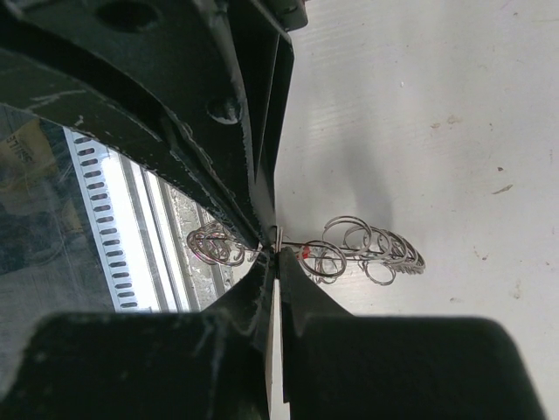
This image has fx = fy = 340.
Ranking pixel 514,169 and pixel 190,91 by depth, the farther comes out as pixel 514,169.
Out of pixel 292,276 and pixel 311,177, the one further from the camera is pixel 311,177.
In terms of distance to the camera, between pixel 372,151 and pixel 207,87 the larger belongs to pixel 372,151.
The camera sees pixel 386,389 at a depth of 1 inch.
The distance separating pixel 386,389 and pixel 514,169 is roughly 12 inches.
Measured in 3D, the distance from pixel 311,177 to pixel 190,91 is 9 inches.
